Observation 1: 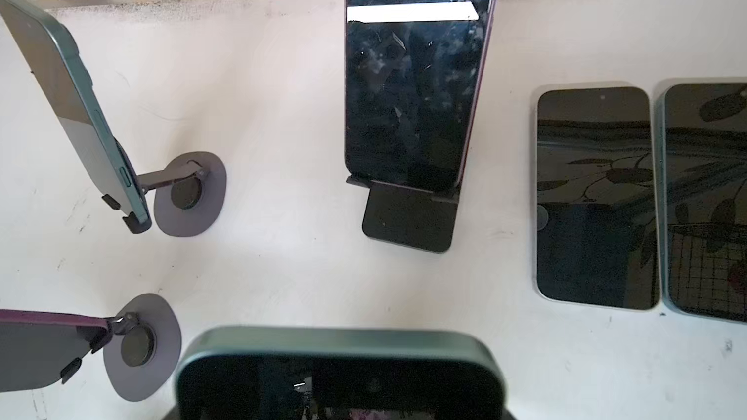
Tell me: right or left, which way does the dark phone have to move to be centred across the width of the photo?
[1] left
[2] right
1
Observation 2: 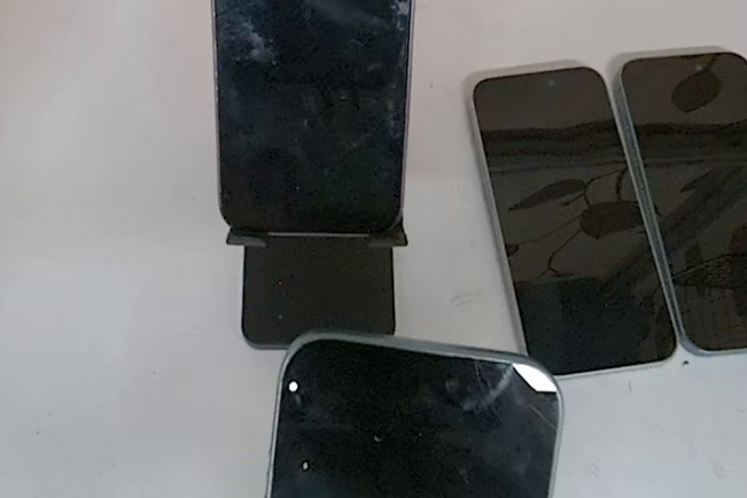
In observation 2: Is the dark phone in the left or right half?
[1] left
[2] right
2
